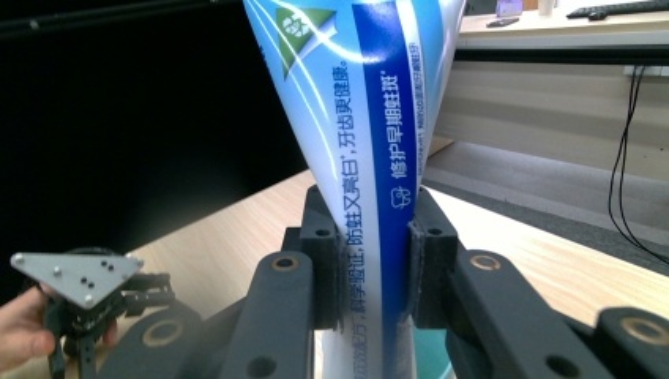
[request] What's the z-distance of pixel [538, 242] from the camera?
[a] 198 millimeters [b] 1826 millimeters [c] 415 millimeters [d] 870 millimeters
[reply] c
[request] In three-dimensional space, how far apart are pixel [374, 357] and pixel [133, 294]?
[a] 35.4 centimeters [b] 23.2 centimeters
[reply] a
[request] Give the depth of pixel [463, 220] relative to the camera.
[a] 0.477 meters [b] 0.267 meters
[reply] a
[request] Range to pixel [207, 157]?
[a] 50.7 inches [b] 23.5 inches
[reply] a
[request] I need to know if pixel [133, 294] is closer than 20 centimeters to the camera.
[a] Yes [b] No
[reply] b
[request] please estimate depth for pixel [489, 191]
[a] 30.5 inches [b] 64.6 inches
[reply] b
